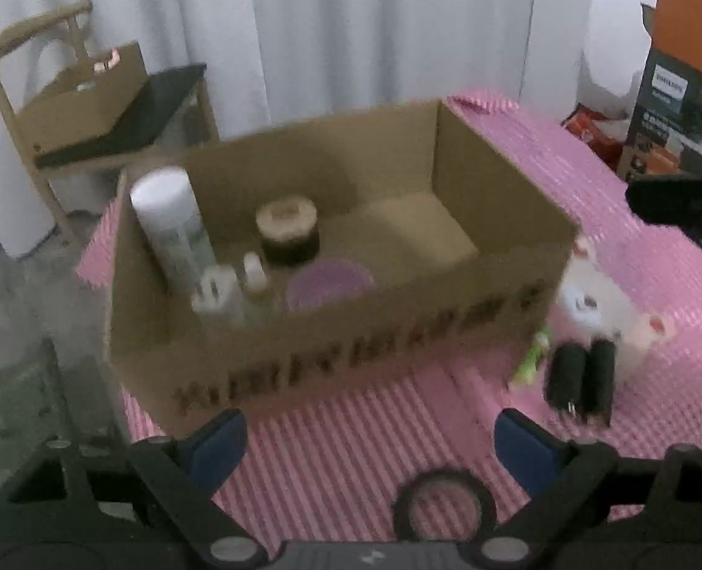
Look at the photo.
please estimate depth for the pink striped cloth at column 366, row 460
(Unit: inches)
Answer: 11.7 in
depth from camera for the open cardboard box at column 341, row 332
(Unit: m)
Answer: 0.272 m
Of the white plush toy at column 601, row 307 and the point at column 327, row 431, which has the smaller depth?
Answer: the point at column 327, row 431
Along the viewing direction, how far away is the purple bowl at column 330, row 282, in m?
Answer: 0.388 m
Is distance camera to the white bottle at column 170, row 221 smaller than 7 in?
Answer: nope
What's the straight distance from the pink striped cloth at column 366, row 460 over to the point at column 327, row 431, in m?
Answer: 0.036 m
